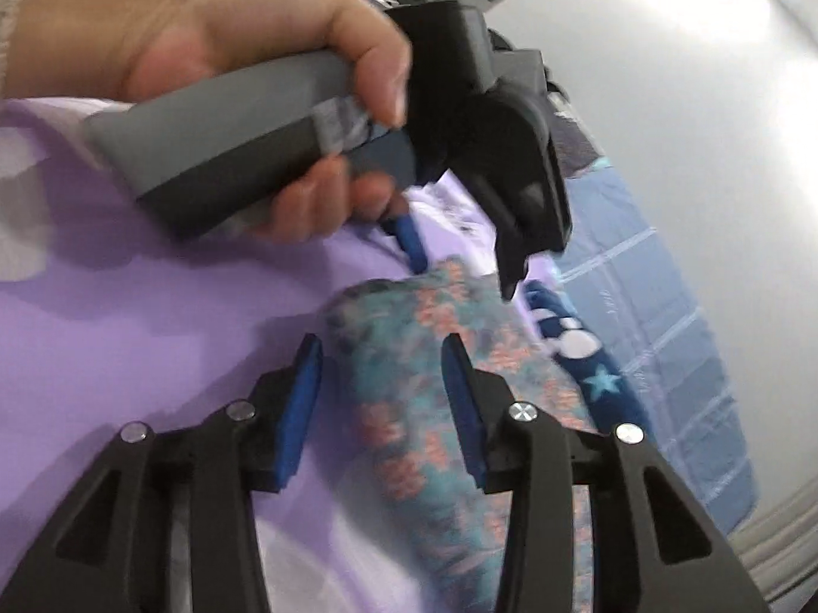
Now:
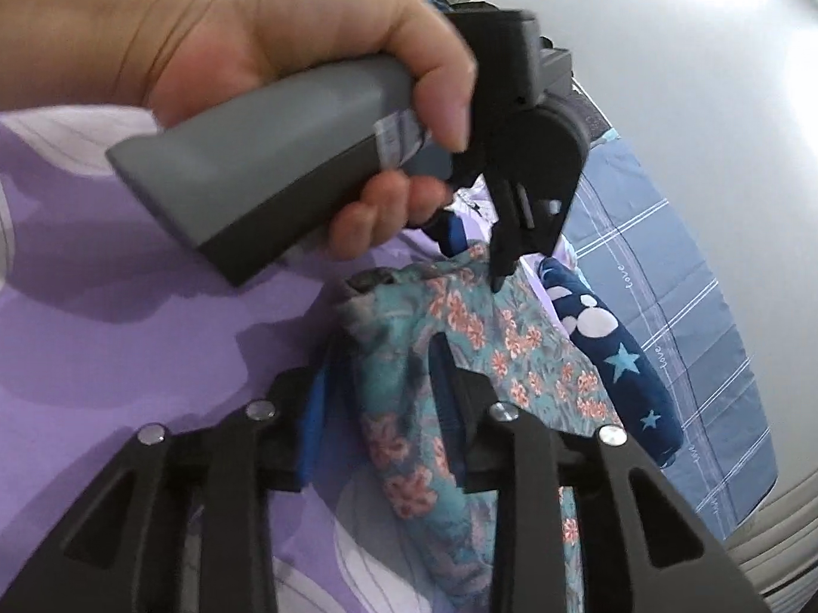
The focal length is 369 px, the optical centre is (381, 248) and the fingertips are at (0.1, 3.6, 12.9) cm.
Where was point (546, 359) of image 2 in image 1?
[532, 372]
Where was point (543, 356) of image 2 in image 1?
[529, 370]
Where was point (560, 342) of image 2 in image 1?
[543, 359]
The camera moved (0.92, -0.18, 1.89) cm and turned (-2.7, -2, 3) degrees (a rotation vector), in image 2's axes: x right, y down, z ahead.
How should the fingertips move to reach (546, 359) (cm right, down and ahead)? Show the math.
Same point in image 1: (532, 372)
Lens distortion: too large to triangulate
Depth by eye ≈ 23.0 cm
Right of the camera ≈ 11.5 cm
Down from the camera ≈ 7.7 cm
Offset = (right, down, depth) − fingertips = (11.5, 7.7, 23.0) − (0.1, 3.6, 12.9) = (11.4, 4.1, 10.1) cm
Between the fingers? no
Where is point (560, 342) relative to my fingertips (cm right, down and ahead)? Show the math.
Same point in image 1: (543, 359)
Lens distortion: too large to triangulate
Depth by eye ≈ 26.1 cm
Right of the camera ≈ 14.2 cm
Down from the camera ≈ 7.5 cm
Offset = (right, down, depth) − fingertips = (14.2, 7.5, 26.1) − (0.1, 3.6, 12.9) = (14.1, 3.9, 13.2) cm
Between the fingers? no
